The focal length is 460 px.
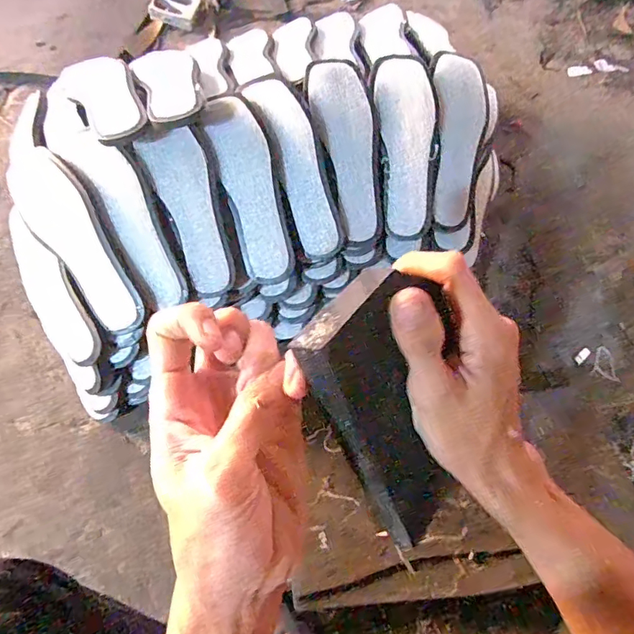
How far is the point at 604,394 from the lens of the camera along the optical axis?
2.271ft

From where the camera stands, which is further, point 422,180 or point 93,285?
point 422,180

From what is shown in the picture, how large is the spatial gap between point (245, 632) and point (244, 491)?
0.08 m

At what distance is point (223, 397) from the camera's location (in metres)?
0.24

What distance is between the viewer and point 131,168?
521mm

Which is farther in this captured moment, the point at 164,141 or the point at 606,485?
the point at 606,485

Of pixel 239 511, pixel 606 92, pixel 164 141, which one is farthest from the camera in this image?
pixel 606 92

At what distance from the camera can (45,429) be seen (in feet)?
2.12

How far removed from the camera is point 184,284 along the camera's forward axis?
543 millimetres

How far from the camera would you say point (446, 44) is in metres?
0.67

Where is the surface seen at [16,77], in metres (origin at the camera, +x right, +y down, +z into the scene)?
(-0.606, -0.484, 0.928)

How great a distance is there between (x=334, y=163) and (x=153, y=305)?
281 mm

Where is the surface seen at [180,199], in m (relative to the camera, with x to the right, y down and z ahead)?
(-0.161, -0.138, 0.539)

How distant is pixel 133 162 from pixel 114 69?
0.17 m

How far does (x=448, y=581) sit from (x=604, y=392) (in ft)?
1.22

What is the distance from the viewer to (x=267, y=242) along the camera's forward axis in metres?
0.57

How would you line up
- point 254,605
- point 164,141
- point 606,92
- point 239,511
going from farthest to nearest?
point 606,92 > point 164,141 > point 254,605 > point 239,511

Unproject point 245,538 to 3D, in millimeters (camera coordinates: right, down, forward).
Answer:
(-31, 95, 196)

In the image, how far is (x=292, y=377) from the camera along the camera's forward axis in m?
0.22

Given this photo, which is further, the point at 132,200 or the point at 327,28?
the point at 327,28

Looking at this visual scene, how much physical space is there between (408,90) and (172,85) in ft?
0.95

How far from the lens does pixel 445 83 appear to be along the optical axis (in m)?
0.59

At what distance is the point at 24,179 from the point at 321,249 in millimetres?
353
